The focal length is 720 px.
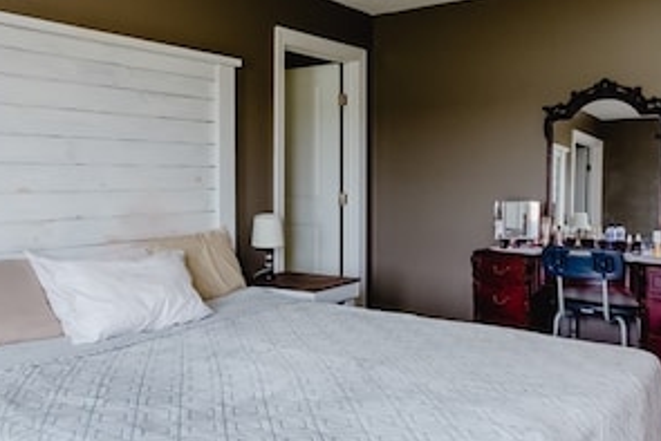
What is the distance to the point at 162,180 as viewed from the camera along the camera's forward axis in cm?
357

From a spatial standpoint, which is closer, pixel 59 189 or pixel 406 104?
pixel 59 189

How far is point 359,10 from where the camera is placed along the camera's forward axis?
5.38 m

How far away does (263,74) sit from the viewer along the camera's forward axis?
14.4ft

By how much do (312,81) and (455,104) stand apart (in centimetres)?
105

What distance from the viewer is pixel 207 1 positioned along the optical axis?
13.0 ft

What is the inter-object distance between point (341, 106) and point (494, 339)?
290 cm

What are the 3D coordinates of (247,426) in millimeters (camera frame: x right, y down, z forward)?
(-211, 509, 1801)

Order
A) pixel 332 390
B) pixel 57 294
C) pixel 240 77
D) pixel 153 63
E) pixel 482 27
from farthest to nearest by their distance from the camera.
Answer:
pixel 482 27 → pixel 240 77 → pixel 153 63 → pixel 57 294 → pixel 332 390

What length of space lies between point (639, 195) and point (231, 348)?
3.12 meters

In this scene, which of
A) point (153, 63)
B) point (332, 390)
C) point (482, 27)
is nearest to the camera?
point (332, 390)

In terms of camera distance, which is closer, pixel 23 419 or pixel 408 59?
pixel 23 419

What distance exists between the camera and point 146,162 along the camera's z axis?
3.47m

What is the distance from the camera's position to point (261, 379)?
2207 millimetres

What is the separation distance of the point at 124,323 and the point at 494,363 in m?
1.30

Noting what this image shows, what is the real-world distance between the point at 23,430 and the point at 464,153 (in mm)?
4100

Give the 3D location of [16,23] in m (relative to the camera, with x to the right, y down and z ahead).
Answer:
(-1.28, -0.81, 2.74)

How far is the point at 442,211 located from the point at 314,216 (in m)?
0.91

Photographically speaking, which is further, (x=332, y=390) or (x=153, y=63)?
(x=153, y=63)

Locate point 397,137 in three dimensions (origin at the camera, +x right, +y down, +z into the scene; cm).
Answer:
(47, -62, 553)

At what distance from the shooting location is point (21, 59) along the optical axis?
279 centimetres

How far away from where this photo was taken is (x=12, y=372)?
209 cm

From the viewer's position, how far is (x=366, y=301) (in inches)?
220
